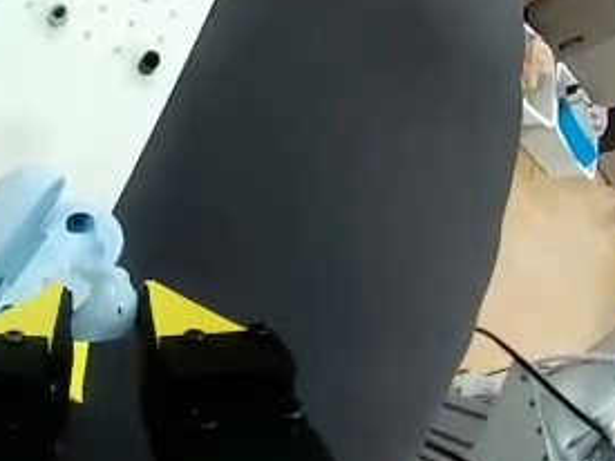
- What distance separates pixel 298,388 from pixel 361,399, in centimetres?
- 6.0 cm
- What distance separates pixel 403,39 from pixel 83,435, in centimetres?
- 36.4 cm
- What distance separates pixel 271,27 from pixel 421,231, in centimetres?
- 19.0 cm
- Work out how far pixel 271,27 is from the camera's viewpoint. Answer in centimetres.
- 30.0 cm
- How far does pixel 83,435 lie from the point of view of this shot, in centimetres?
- 23.9 cm
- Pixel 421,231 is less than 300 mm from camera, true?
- no
